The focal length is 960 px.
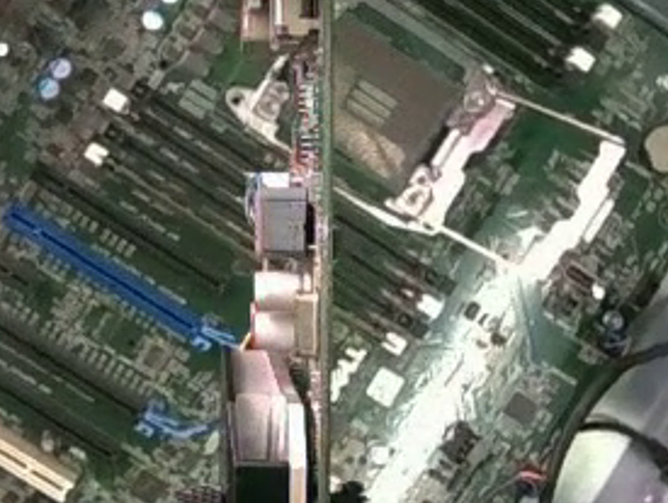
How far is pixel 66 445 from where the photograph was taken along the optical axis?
38.6 cm

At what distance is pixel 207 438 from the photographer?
39.4 cm

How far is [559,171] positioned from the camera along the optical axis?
0.41 m

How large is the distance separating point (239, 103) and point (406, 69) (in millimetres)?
70

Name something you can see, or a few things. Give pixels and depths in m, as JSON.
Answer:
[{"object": "CPU socket", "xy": [416, 122], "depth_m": 0.397}]

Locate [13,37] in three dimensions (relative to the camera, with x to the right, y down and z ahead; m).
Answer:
(-0.129, -0.086, 0.372)

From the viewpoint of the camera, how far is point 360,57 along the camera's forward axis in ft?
1.29

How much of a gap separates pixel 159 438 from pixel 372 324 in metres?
0.10

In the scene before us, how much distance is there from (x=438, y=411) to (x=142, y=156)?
0.532 ft

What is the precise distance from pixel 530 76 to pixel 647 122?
0.05 metres

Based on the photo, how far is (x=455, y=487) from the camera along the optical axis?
41.1 cm

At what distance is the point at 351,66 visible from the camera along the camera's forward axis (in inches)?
15.46

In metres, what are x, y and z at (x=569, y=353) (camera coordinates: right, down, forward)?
(0.098, 0.043, 0.415)

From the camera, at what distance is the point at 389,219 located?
398mm

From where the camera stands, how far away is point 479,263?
40.6cm
